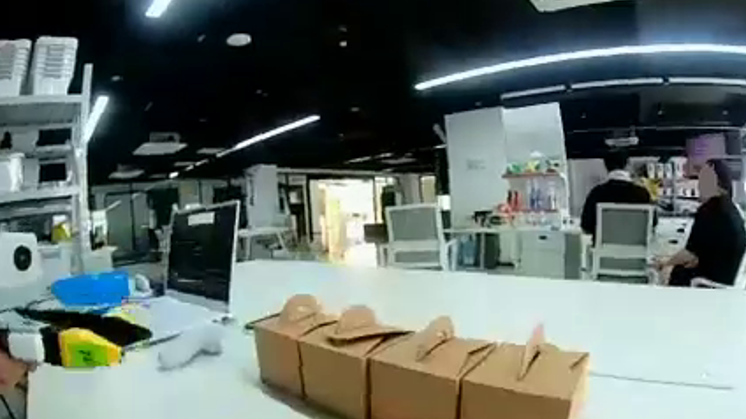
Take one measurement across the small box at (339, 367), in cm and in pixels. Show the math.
True span: about 12.6 cm
Edges: (323, 406), (366, 306)
Apparent span = sqrt((366 - 323)^2 + (406 - 306)^2) = 109 px
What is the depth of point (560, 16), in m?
2.173
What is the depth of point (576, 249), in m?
2.780
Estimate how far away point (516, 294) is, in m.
0.833
